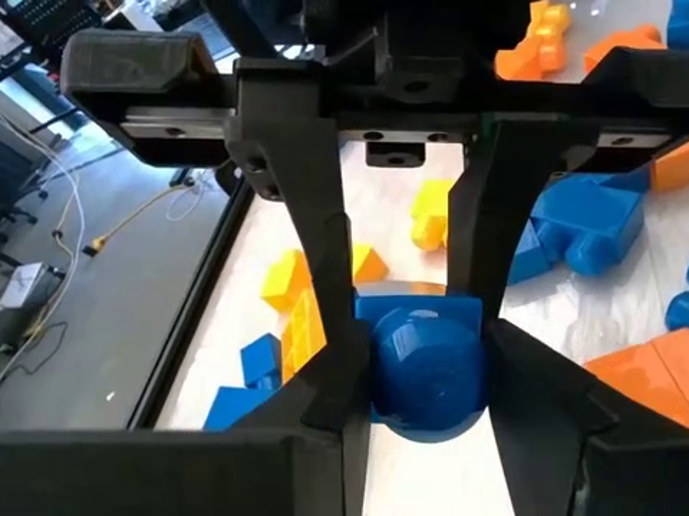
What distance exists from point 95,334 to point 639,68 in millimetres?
2724

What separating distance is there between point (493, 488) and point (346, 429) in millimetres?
244

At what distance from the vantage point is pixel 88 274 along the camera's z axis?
2907mm

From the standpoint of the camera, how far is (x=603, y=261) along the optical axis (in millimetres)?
290

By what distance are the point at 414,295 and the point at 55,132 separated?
5380 millimetres

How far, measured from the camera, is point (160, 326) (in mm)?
2188

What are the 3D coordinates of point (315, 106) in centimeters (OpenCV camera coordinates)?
(-0.7, -3.8, 11.9)

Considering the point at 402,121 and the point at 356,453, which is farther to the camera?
the point at 402,121

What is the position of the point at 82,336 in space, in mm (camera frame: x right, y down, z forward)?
(-1366, 410, 2501)

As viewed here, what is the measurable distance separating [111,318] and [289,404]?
2.684 meters

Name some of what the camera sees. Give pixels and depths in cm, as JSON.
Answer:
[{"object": "blue block", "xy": [427, 376], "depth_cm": 8.7}]

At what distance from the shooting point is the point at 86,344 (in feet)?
7.984

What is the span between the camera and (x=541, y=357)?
0.080 m

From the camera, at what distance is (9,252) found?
3820 millimetres

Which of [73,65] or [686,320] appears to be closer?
[73,65]

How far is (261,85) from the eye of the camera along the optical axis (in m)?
0.123

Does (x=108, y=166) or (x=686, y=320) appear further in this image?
(x=108, y=166)

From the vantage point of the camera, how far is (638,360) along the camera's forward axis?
0.768 feet
